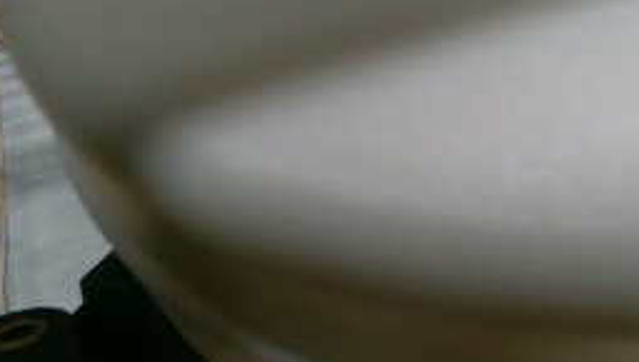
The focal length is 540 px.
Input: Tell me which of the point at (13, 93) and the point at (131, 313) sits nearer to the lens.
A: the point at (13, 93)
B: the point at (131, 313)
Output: B
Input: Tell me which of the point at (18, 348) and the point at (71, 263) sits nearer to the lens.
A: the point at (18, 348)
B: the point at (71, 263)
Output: A
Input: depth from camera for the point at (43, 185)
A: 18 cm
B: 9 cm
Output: A
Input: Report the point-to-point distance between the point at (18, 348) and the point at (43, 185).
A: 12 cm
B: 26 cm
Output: A
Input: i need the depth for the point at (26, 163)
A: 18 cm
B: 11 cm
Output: A
